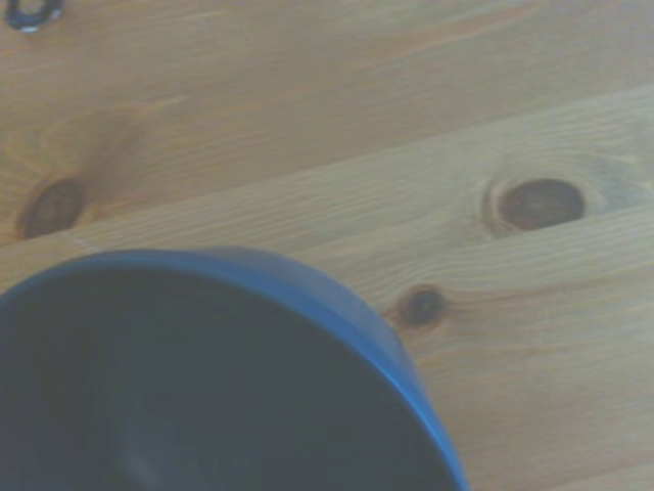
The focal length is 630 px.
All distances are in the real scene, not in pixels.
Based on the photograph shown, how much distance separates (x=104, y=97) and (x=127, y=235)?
60 mm

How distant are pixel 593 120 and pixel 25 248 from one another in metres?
0.232

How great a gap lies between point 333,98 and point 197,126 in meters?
0.057

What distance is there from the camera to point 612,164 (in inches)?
9.78

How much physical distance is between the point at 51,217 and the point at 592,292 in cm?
21.5

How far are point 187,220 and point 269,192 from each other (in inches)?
1.36

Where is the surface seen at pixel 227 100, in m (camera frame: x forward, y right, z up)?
(0.261, -0.040, 0.061)

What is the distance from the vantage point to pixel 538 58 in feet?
0.846

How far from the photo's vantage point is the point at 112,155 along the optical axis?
25.9 cm

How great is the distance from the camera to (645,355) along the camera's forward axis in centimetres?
23.7

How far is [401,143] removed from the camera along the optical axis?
254 millimetres

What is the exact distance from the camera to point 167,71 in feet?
0.866

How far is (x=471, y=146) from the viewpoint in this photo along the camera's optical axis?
25.2 cm

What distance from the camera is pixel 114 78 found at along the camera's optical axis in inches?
10.41

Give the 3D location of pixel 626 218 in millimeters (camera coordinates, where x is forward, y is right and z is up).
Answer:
(245, 116, 12)

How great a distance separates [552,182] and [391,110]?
0.069 meters

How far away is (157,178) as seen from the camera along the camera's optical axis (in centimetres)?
25.7

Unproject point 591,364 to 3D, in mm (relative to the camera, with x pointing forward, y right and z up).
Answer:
(238, 100, -44)
